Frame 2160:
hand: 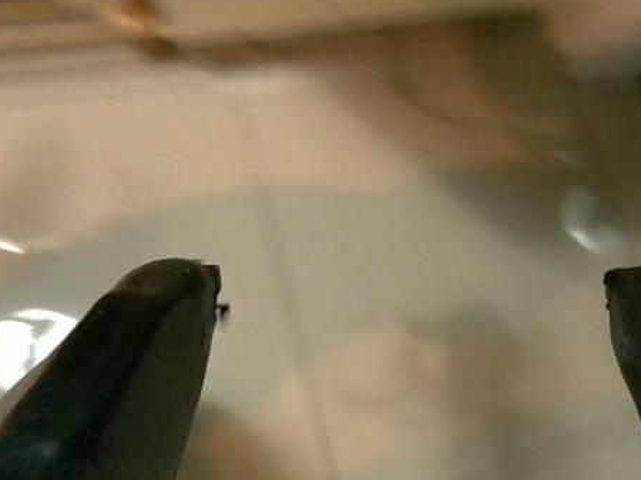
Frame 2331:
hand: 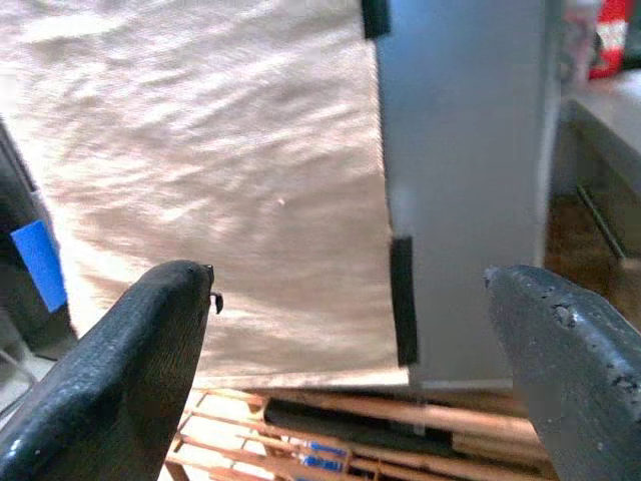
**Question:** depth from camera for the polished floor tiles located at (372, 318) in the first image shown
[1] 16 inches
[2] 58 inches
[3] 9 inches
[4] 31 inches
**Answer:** [4] 31 inches

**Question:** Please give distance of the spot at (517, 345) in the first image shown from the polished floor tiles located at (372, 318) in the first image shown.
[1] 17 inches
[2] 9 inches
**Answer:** [2] 9 inches

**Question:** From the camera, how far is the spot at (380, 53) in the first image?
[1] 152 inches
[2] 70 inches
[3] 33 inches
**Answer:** [3] 33 inches

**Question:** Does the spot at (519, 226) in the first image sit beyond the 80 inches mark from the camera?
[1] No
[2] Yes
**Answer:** [1] No

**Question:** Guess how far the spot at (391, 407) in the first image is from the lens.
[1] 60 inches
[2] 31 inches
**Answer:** [2] 31 inches

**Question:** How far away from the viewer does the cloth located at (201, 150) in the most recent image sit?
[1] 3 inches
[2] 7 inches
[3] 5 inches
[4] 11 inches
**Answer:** [4] 11 inches

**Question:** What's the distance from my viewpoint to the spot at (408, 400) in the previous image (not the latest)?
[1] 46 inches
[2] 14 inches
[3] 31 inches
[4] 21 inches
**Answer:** [3] 31 inches

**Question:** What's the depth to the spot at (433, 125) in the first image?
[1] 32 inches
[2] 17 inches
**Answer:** [1] 32 inches

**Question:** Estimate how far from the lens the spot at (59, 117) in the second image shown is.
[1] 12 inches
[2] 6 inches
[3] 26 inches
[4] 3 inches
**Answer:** [1] 12 inches

